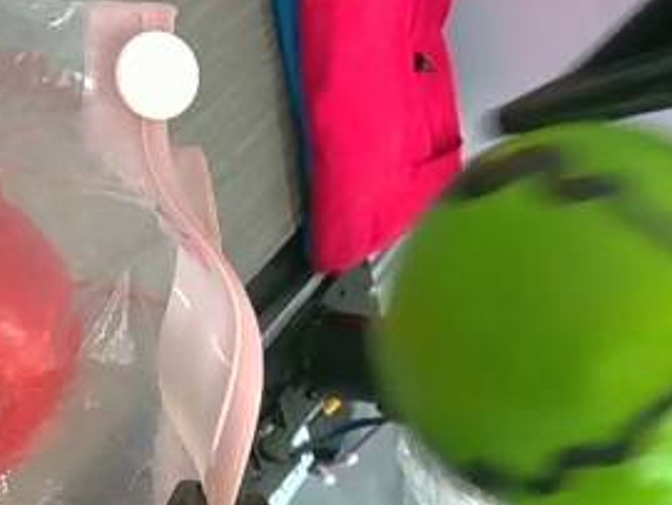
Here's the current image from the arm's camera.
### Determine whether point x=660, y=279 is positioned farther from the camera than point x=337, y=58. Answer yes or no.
No

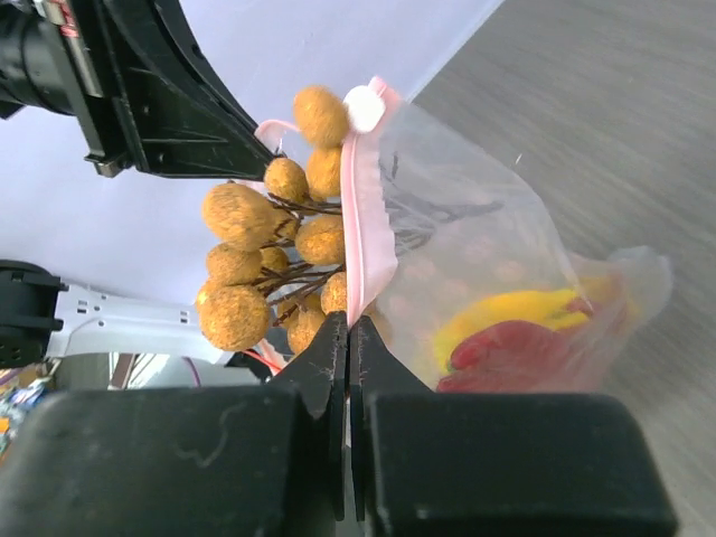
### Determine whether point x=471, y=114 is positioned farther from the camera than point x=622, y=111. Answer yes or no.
Yes

